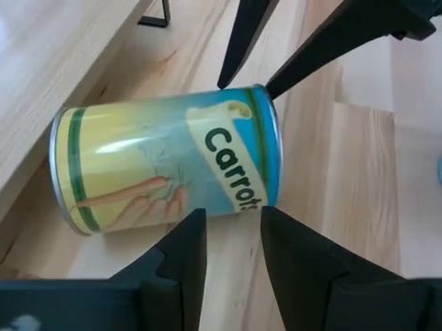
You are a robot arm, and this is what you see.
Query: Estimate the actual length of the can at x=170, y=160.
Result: 9.9 centimetres
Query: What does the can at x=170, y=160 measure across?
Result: 5.9 centimetres
